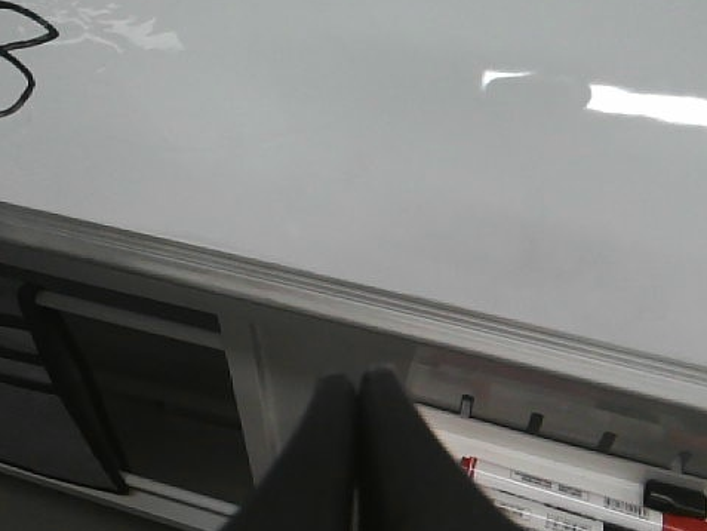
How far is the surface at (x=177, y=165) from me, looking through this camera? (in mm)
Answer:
~330 mm.
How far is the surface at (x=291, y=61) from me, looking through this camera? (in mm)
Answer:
~306 mm.
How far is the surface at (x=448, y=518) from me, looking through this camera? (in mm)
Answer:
~75 mm.
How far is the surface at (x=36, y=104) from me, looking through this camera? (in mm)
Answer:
~341 mm.
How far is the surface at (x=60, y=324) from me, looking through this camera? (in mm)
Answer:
~500 mm.
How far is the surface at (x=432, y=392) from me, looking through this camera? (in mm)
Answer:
~426 mm.
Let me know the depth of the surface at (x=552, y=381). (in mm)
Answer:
~314 mm.
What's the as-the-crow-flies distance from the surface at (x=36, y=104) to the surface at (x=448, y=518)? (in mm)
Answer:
~326 mm.
